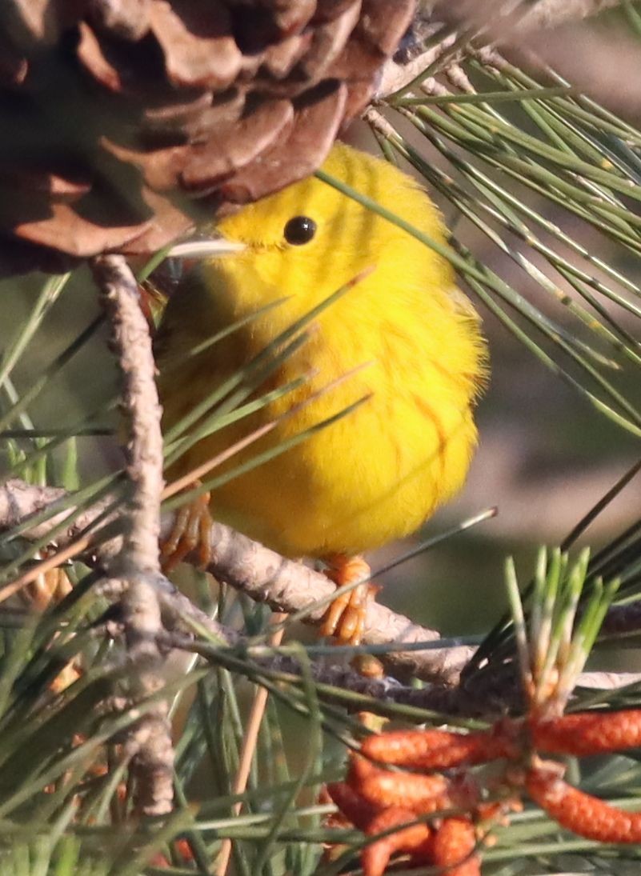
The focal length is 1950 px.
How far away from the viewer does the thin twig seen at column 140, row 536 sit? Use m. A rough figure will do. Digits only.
0.31
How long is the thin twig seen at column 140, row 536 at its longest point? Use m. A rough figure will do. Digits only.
0.09
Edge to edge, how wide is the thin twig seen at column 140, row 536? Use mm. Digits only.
6
